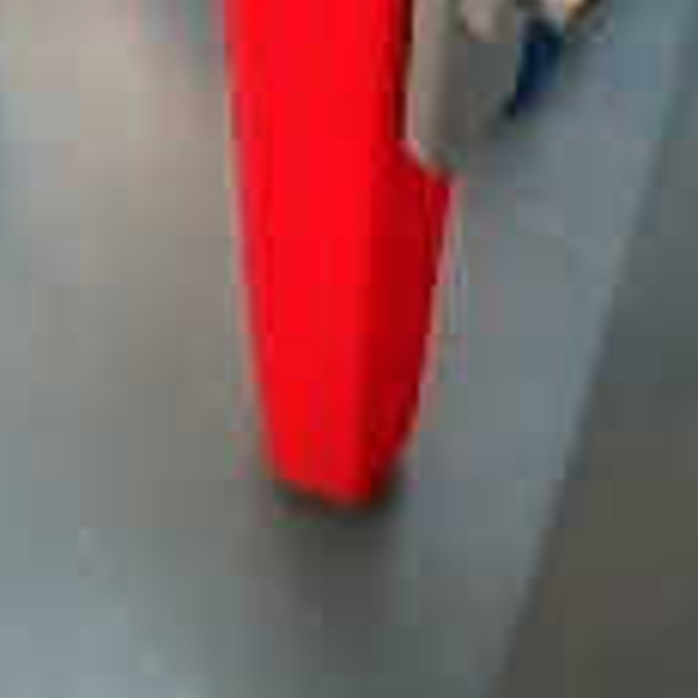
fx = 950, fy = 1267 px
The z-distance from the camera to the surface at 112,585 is 0.234 metres.
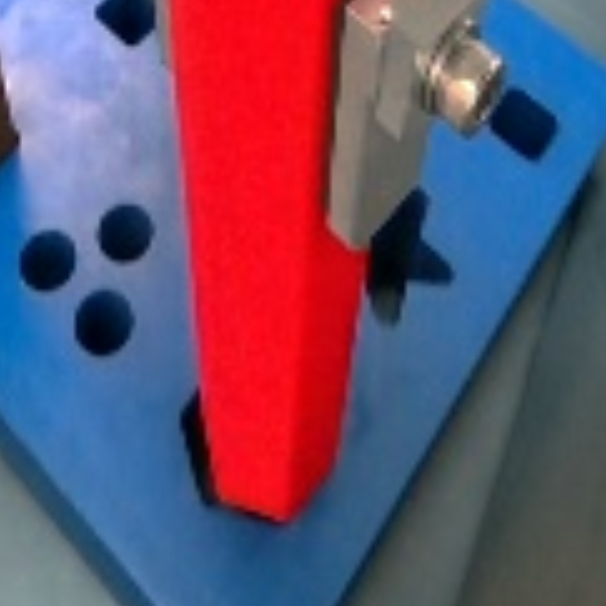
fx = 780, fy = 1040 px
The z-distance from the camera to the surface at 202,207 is 0.144 metres.
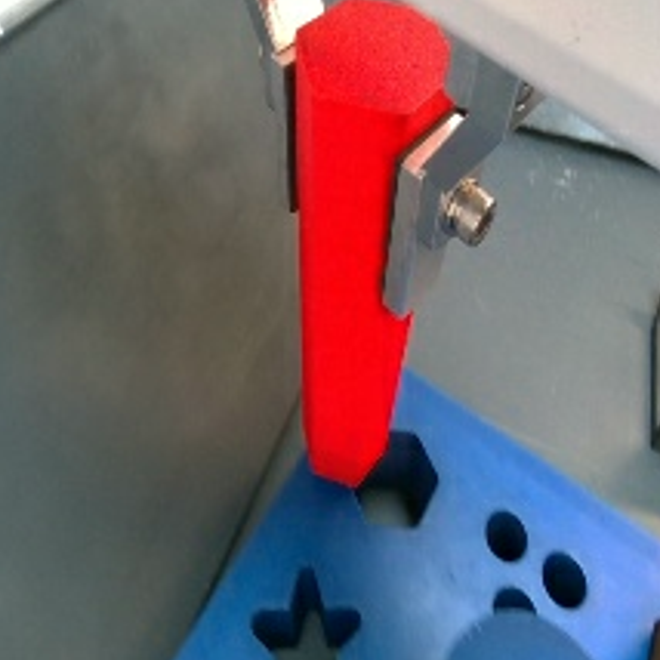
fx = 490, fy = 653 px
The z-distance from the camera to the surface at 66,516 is 0.211 metres.
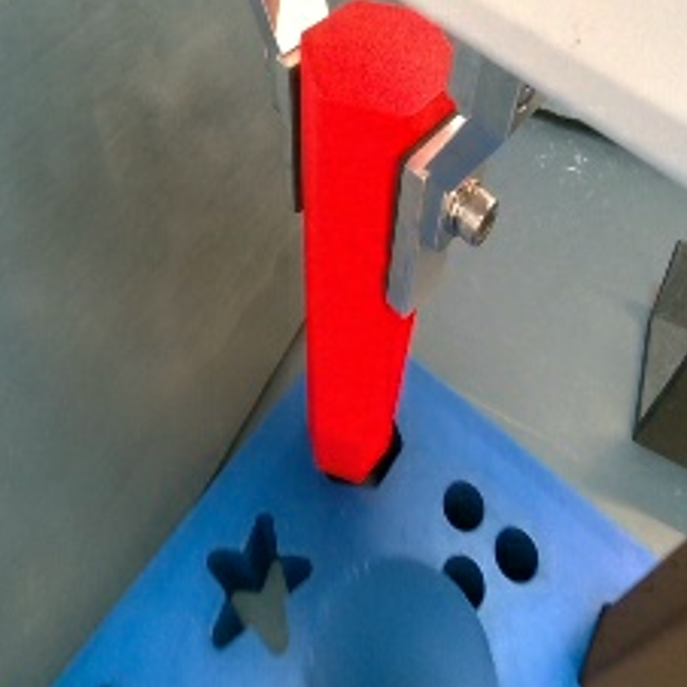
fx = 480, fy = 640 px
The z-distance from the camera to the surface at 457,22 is 0.074 metres.
